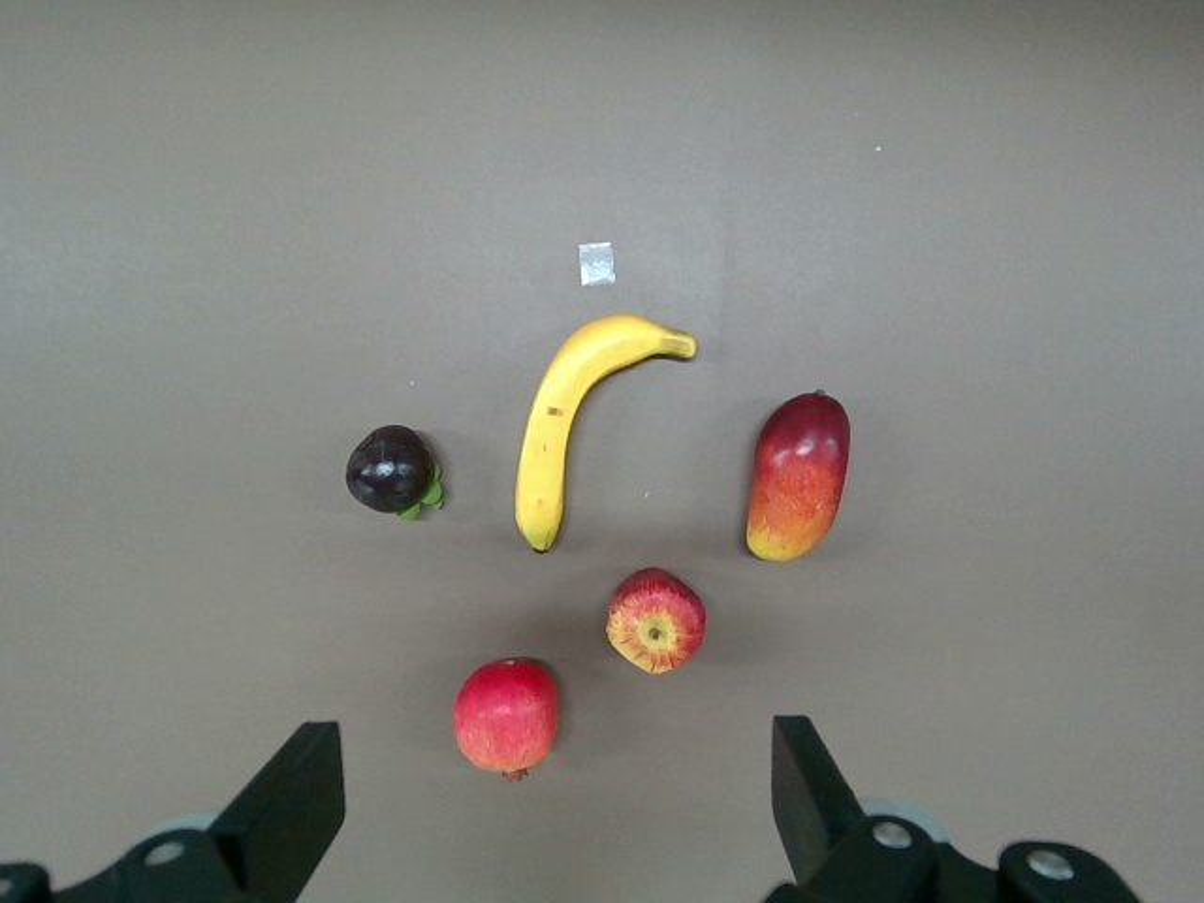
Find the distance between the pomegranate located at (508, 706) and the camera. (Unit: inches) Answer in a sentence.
The pomegranate located at (508, 706) is at a depth of 19.9 in.
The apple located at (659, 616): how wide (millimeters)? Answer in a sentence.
The width across the apple located at (659, 616) works out to 68 mm.
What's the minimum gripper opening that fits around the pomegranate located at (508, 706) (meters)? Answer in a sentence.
The real width of the pomegranate located at (508, 706) is roughly 0.073 m.
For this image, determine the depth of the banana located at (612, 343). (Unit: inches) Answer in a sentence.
From where the picture was taken, the banana located at (612, 343) is about 19.6 in away.
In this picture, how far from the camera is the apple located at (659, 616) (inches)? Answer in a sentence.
The z-distance from the camera to the apple located at (659, 616) is 19.4 in.
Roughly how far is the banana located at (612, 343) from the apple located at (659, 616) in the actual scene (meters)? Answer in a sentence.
A string stretched from the banana located at (612, 343) to the apple located at (659, 616) would measure 0.188 m.
